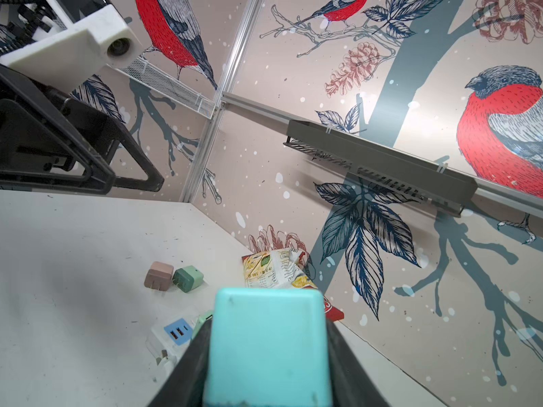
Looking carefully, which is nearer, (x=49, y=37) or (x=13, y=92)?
(x=13, y=92)

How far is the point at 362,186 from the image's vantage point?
63.7 centimetres

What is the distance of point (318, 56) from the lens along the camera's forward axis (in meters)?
0.723

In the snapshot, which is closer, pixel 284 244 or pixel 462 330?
pixel 462 330

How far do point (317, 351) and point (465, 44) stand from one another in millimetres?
758

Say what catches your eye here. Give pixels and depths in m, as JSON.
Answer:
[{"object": "pink plug", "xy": [158, 276], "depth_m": 0.410}]

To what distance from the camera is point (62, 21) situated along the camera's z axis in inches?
6.24

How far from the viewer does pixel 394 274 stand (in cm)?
58.5

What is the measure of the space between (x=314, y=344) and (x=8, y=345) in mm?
363

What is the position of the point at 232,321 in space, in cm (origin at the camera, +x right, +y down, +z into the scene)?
(-1.3, 3.8, 7.9)

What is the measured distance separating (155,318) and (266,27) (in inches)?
35.70

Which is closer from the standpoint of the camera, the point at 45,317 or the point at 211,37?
the point at 45,317

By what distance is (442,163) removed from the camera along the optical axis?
549mm

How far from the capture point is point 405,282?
1.875ft

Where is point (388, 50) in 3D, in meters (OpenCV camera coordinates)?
(0.321, -0.393, 0.625)

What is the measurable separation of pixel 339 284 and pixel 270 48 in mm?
773

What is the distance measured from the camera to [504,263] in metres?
0.484

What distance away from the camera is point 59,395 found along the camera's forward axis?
231 mm
